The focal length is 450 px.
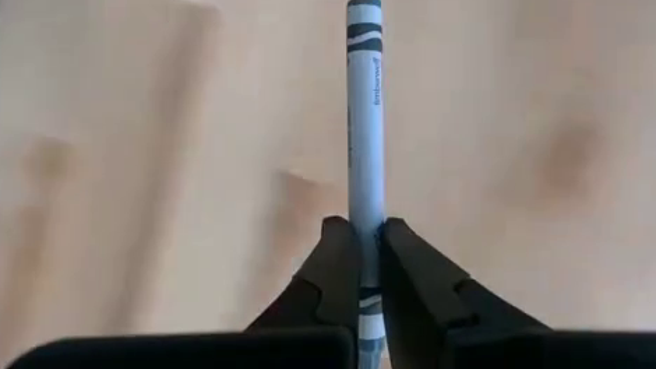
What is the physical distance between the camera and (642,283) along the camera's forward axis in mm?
182

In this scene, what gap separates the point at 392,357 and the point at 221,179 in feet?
0.391

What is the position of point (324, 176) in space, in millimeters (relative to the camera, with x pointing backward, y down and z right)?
(-184, -3, -1)

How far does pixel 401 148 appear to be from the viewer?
18.1cm

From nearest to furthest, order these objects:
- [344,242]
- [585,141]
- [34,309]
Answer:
1. [344,242]
2. [585,141]
3. [34,309]

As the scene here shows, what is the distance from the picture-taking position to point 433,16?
0.573ft

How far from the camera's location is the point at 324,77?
0.589ft

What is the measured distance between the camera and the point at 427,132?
180mm

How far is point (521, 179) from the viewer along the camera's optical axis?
0.180 meters

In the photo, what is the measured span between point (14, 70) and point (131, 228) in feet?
0.267

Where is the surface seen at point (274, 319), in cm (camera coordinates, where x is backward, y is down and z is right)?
(-6.3, 1.8, -0.7)

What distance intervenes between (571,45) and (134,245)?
0.639 feet

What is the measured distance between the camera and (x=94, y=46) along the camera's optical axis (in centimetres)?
18.3

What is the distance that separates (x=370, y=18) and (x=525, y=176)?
111 mm

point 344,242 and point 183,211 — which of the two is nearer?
point 344,242

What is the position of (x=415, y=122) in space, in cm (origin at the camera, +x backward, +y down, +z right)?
(-18.0, -2.5, 3.5)

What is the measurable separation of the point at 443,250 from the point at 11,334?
188 mm

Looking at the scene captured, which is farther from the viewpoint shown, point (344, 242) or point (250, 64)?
point (250, 64)

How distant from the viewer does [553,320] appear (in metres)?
0.185

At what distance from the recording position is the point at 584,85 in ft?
0.572

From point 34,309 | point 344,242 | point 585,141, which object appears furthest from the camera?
point 34,309

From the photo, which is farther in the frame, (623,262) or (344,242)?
(623,262)

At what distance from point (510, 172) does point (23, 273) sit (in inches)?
8.20
